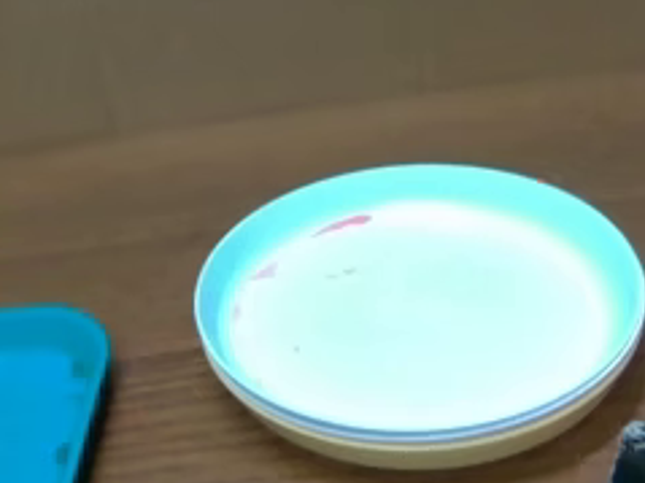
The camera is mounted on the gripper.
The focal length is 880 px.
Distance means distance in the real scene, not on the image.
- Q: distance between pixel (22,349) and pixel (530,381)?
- Straight line: 23.4 centimetres.
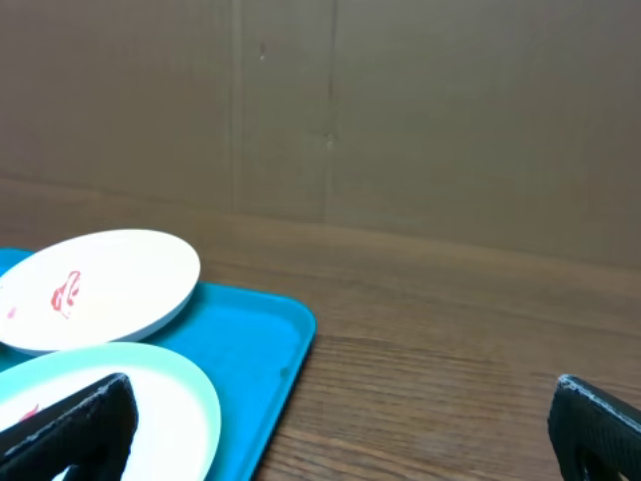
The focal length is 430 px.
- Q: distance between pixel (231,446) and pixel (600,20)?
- Straight line: 55.9 centimetres.
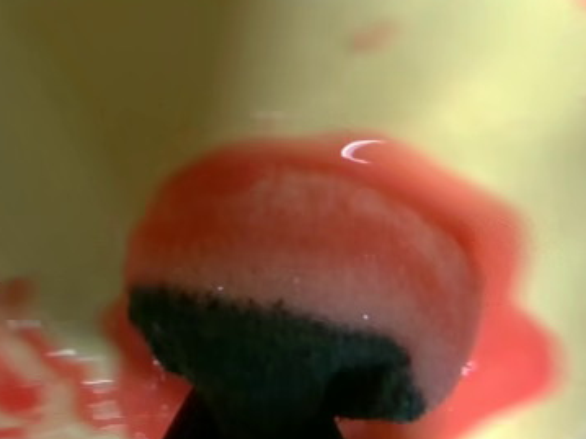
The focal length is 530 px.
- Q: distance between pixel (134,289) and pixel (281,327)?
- Straight line: 2.4 centimetres.
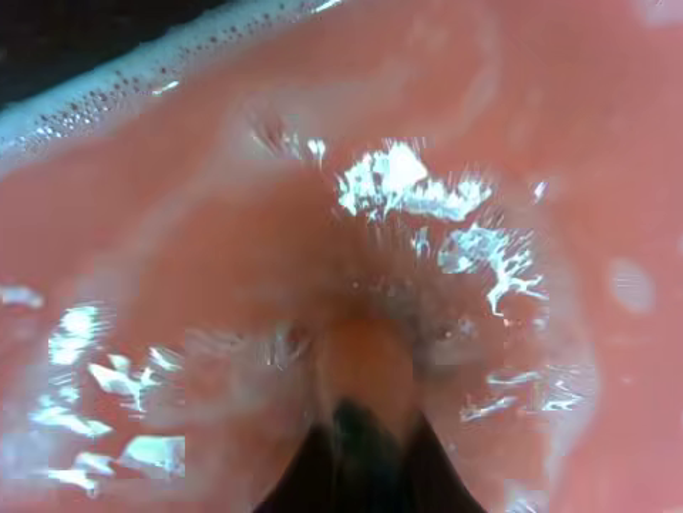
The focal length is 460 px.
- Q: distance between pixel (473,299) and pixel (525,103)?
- Straight line: 3.8 centimetres.
